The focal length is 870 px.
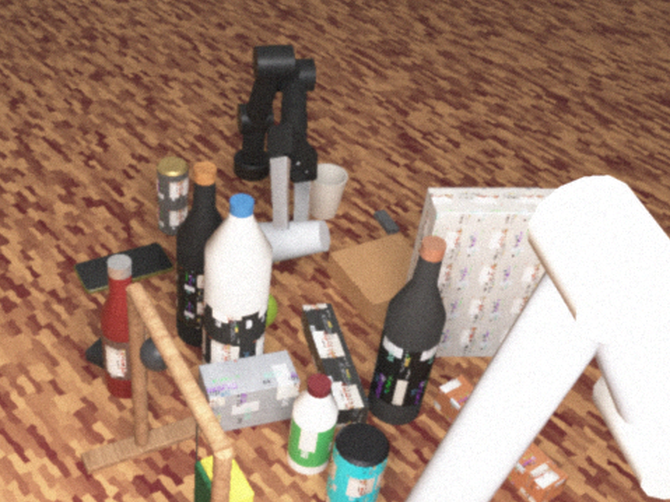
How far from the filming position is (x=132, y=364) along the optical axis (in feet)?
3.356

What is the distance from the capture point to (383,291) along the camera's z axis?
1.371 meters

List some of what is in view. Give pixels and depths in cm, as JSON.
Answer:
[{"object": "cup", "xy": [328, 190], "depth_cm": 151.4}, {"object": "bottle", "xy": [410, 340], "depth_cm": 111.7}]

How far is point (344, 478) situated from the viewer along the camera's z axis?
3.423 feet

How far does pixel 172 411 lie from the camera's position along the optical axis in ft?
3.908

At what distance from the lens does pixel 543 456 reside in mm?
1168

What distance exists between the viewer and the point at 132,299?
939 mm

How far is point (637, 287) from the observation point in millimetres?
574

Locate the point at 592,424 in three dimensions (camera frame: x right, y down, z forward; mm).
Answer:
(364, 248, 1274)

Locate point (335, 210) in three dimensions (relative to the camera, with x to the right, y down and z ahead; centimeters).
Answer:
(-0.1, -7.2, 156.0)

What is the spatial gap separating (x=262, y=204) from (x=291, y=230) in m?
0.271

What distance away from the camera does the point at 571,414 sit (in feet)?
4.208

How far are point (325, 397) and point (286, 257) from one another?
326mm

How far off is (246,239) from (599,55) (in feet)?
4.624
